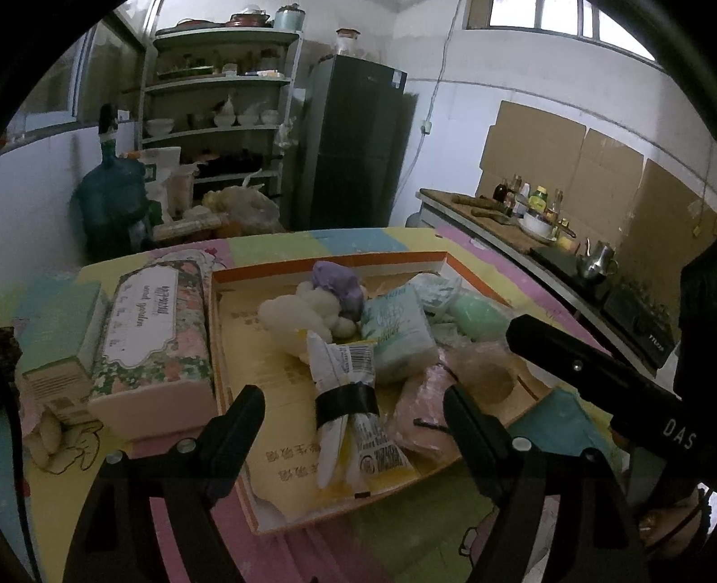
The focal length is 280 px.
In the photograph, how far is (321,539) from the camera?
0.104m

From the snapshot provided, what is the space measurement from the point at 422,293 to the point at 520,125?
149.5 centimetres

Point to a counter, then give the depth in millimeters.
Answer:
(504,229), 941 millimeters

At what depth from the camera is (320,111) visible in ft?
4.940

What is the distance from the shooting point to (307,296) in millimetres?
216

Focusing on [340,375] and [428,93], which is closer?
[340,375]

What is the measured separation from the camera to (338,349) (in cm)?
17.9

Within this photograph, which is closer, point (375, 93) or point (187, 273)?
point (187, 273)

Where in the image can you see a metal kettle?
(595, 260)

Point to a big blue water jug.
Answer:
(111, 197)

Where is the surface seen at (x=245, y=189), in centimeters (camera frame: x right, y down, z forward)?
(-44.6, -41.6, 99.0)

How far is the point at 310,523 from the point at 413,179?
2.142 m

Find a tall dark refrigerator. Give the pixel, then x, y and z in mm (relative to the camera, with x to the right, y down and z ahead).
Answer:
[359, 143], at (7, -1015, 1704)

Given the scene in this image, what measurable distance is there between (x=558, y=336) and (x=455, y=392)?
53 millimetres

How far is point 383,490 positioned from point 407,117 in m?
2.289

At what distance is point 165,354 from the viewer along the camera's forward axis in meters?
0.125

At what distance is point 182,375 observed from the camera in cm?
12.0

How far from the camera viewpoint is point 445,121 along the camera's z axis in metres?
1.566

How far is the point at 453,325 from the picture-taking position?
0.242 m

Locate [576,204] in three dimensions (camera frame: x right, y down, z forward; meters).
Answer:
(1.039, -0.445, 0.974)
